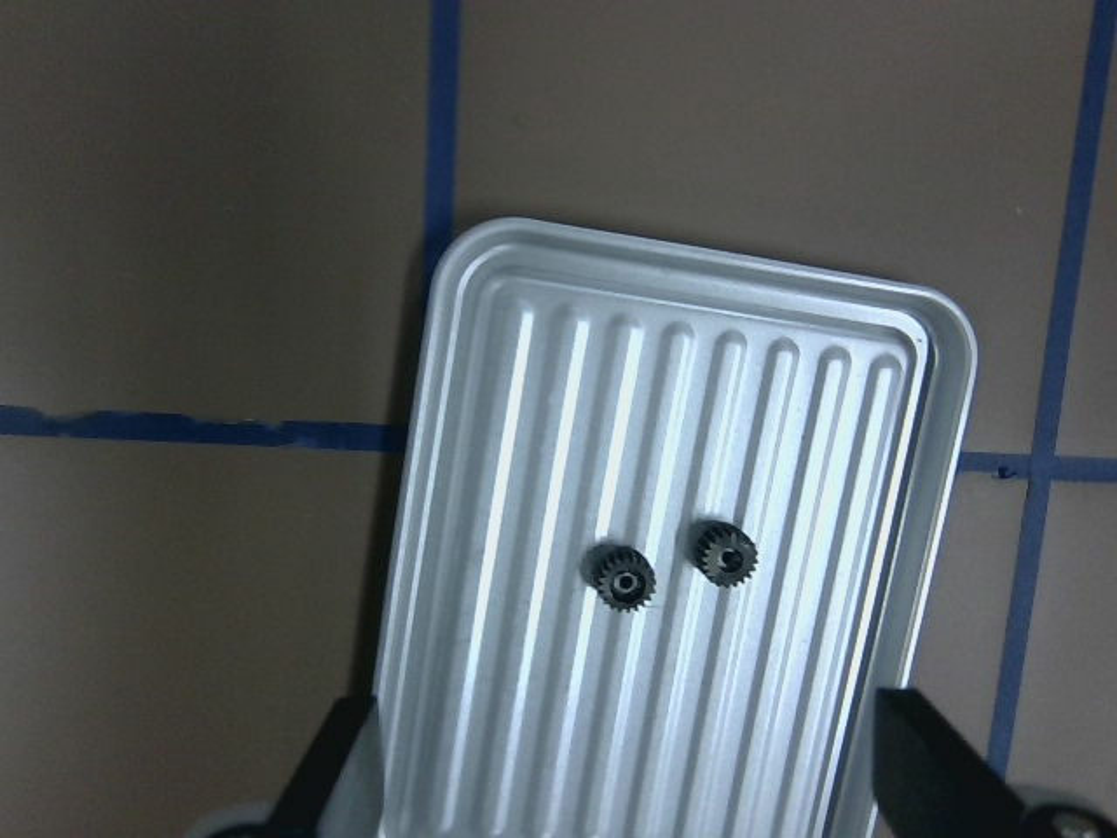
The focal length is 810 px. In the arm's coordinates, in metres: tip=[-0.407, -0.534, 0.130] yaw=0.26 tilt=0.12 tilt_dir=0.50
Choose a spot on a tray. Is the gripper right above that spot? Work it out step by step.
Tray: pixel (625, 391)
Spot straight below the gripper: (553, 545)
Gap right in the image ≈ 0.027 m
Gap up in the image ≈ 0.056 m
Image right, in the arm's axes = (cos(yaw), sin(yaw)) = (cos(0.26), sin(0.26)) = (0.966, 0.257)
Image up, in the arm's axes = (-sin(yaw), cos(yaw)) = (-0.257, 0.966)
Move = gap right × image right + gap up × image up = 0.027 × (0.966, 0.257) + 0.056 × (-0.257, 0.966) = (0.012, 0.061) m
New position = tip + move = (-0.407, -0.534) + (0.012, 0.061) = (-0.395, -0.473) m
Distance to move = √(0.012² + 0.061²) = 0.062 m
Lined up (within 0.02 m)? 0.062 ≥ 0.02, so no
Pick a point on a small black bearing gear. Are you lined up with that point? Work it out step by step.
Small black bearing gear: pixel (723, 549)
Spot straight below the gripper: (553, 545)
Gap right in the image ≈ 0.061 m
Gap up in the image ≈ -0.001 m
Image right, in the arm's axes = (cos(yaw), sin(yaw)) = (cos(0.26), sin(0.26)) = (0.966, 0.257)
Image up, in the arm's axes = (-sin(yaw), cos(yaw)) = (-0.257, 0.966)
Move = gap right × image right + gap up × image up = 0.061 × (0.966, 0.257) + (-0.001) × (-0.257, 0.966) = (0.059, 0.015) m
New position = tip + move = (-0.407, -0.534) + (0.059, 0.015) = (-0.348, -0.519) m
Distance to move = √(0.059² + 0.015²) = 0.061 m
Lined up (within 0.02 m)? 0.061 ≥ 0.02, so no
